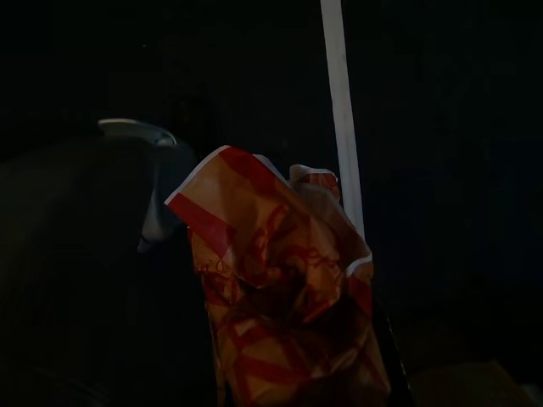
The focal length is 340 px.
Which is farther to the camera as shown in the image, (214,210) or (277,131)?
(277,131)

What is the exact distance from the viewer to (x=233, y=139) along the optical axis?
59.8cm

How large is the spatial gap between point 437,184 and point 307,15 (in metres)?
0.387

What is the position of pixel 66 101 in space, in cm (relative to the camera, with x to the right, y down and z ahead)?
(-33.6, -16.3, 56.8)

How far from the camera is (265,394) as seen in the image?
0.194ft

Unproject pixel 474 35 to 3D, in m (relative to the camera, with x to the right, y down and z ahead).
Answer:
(0.366, -0.293, 0.606)

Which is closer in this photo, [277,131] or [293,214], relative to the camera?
[293,214]

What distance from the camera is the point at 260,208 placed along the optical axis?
75mm

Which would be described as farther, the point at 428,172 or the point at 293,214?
the point at 428,172

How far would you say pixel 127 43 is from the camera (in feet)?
1.845

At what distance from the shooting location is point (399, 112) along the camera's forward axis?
2.032 feet

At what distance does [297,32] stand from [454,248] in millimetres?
504

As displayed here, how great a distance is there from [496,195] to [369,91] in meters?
0.328

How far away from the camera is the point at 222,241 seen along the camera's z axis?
0.076 m

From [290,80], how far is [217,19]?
15.6 cm

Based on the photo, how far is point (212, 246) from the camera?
0.251 ft

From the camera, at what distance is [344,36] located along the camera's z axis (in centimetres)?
58.6

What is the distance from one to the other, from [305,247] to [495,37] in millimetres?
732

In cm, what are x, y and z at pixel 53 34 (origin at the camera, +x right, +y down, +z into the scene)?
(-34.9, -26.7, 55.3)

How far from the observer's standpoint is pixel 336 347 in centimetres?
6.5

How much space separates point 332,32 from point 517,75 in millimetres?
358
